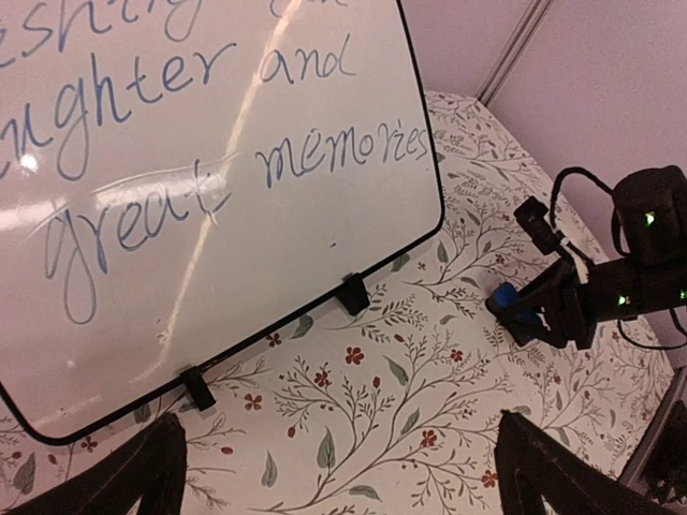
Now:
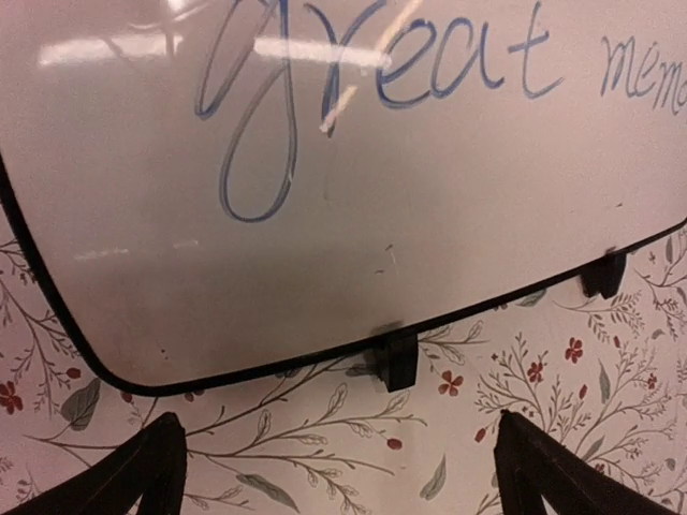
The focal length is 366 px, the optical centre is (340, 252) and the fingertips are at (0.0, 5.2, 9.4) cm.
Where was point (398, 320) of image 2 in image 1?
[188, 363]
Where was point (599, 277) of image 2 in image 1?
[351, 299]
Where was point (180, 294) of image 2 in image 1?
[62, 372]
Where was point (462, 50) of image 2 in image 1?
[158, 208]
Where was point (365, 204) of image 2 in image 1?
[136, 301]
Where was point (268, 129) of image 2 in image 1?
[78, 278]
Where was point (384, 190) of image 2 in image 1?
[143, 292]
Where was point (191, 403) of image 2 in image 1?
[91, 454]
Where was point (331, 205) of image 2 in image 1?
[118, 306]
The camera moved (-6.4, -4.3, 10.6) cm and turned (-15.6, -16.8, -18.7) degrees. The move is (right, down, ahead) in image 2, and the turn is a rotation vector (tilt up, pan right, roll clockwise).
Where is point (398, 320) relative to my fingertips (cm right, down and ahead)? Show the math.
Same point in image 1: (188, 363)
Lens distortion: too large to triangulate
Depth ≈ 14.6 cm
Right of the camera = (x − centre x) × depth ÷ focal length = (398 − 340) × 14.6 ÷ 366 = 2.3 cm
Down from the camera = (y − centre y) × depth ÷ focal length = (320 − 252) × 14.6 ÷ 366 = 2.7 cm
From the fingertips = (right, down, depth) − fingertips = (2.3, 2.7, 14.6) − (0.0, 5.2, 9.4) = (2.3, -2.5, 5.2) cm
Between the fingers? no
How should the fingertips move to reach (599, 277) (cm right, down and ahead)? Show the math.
Same point in image 1: (351, 299)
Lens distortion: too large to triangulate
Depth ≈ 18.7 cm
Right of the camera ≈ 16.0 cm
Down from the camera ≈ 1.5 cm
From the fingertips = (right, down, depth) − fingertips = (16.0, 1.5, 18.7) − (0.0, 5.2, 9.4) = (16.0, -3.7, 9.3) cm
Between the fingers? no
